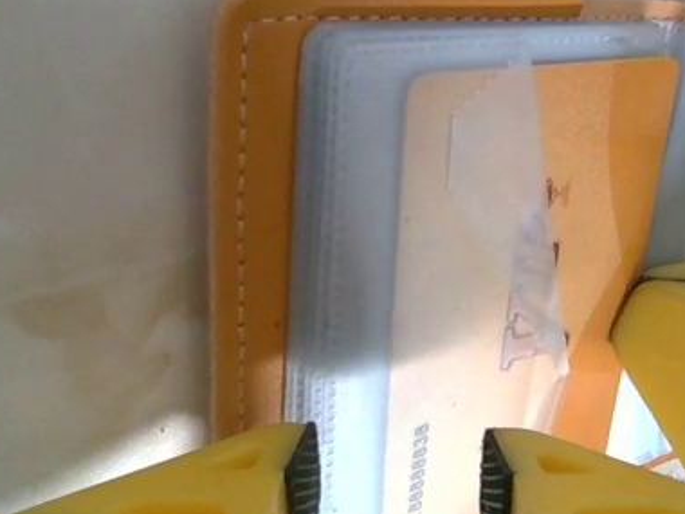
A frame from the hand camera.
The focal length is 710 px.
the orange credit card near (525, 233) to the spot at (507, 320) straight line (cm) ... 1.5
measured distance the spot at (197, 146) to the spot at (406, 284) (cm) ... 3.4
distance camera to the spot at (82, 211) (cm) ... 8.5
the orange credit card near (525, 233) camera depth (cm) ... 10.9
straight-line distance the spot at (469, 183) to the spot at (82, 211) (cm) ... 5.0
